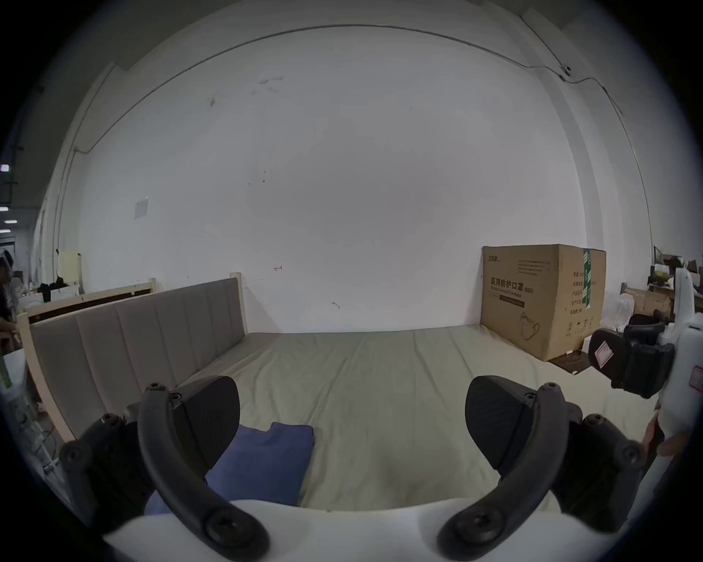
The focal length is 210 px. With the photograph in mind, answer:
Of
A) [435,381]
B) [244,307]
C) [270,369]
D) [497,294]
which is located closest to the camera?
[435,381]

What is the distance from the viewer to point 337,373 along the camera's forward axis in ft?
2.395

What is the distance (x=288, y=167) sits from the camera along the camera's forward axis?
108.6 cm

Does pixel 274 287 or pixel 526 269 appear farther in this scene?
pixel 274 287

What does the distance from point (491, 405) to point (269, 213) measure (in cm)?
127.1

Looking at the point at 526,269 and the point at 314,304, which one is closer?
the point at 526,269

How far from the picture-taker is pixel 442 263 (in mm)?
1144

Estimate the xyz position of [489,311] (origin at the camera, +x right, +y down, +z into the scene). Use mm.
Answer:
(836, 178, 1080)

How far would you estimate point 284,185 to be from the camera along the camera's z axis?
1100 mm

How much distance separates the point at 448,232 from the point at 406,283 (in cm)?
39.7

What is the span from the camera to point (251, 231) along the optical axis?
1.133 m

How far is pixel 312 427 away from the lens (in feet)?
1.458

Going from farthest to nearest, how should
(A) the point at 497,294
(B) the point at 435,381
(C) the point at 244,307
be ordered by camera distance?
(C) the point at 244,307
(A) the point at 497,294
(B) the point at 435,381

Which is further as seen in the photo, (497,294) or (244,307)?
(244,307)

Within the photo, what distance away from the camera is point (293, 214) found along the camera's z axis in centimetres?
112.1

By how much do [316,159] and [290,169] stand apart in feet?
0.541

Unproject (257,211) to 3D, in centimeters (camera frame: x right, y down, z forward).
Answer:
(-56.2, -42.2, 111.9)

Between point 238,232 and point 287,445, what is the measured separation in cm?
116.0

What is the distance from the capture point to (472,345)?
0.872 m

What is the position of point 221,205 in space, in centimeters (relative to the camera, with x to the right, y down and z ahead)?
(-83.5, -49.2, 111.4)

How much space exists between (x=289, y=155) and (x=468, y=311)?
1464 millimetres

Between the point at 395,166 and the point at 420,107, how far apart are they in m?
0.537

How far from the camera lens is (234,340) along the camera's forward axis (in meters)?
1.000
